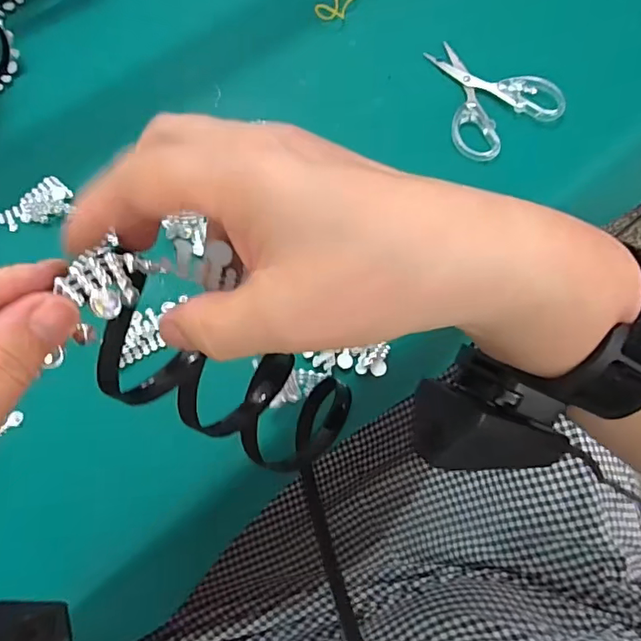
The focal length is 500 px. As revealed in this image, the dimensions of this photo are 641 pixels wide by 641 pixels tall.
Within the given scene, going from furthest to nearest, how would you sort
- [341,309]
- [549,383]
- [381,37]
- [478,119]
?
[381,37], [478,119], [549,383], [341,309]

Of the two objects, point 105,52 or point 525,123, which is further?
point 105,52

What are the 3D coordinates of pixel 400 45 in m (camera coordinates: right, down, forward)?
(0.067, -0.232, 0.415)

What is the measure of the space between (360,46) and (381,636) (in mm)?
466

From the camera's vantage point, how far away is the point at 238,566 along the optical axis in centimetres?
42.9

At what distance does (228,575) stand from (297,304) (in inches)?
14.79

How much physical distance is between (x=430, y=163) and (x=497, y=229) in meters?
0.296

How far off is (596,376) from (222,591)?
0.381m

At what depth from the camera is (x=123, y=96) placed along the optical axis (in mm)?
418

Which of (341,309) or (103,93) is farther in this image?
(103,93)

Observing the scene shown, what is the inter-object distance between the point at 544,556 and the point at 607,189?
0.970 feet

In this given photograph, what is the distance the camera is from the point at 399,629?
0.361 metres

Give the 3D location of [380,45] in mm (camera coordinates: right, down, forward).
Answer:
(52, -234, 419)

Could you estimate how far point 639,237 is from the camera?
112.6cm

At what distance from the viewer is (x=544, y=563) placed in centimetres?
39.9

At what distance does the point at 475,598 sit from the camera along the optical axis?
368 millimetres

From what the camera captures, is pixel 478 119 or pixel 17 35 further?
pixel 17 35

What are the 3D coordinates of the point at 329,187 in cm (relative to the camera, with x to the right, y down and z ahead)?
(0.2, -3.4, 12.8)

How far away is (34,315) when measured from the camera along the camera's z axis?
0.478 feet

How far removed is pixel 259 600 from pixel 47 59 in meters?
0.493

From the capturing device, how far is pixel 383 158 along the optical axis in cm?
42.5

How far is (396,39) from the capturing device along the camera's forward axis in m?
0.417

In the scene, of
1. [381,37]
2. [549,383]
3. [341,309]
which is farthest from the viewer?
[381,37]
